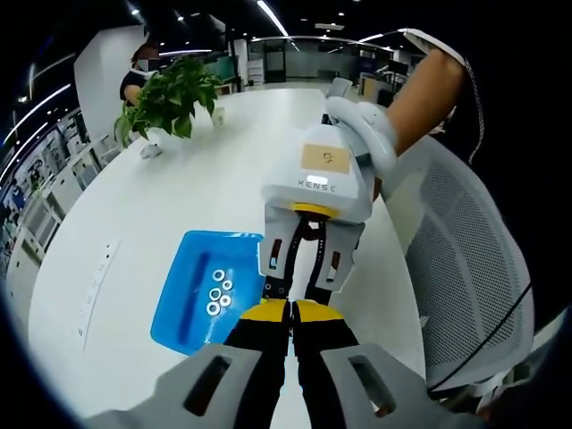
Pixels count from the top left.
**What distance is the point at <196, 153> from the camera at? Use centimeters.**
Approx. 53.9 cm.

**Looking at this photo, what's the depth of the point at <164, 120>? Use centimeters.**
Approx. 40.1 cm.

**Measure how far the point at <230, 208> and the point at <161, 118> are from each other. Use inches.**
Approx. 14.4 in.

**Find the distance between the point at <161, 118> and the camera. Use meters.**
Approx. 0.393 m.

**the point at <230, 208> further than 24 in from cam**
No.

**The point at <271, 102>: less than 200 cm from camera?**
Yes.

